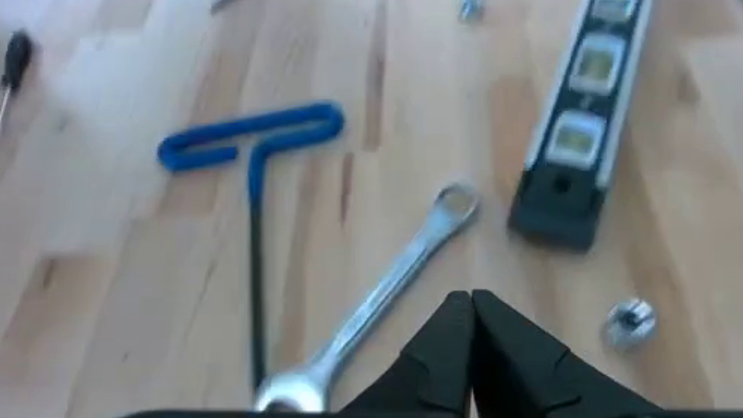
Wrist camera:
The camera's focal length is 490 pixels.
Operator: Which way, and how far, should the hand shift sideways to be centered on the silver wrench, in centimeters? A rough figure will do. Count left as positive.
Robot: +3
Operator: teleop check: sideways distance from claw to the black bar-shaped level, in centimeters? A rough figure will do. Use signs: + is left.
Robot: -7
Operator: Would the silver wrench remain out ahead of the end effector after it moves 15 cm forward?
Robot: No.
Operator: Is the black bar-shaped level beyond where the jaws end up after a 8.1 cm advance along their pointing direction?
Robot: Yes.
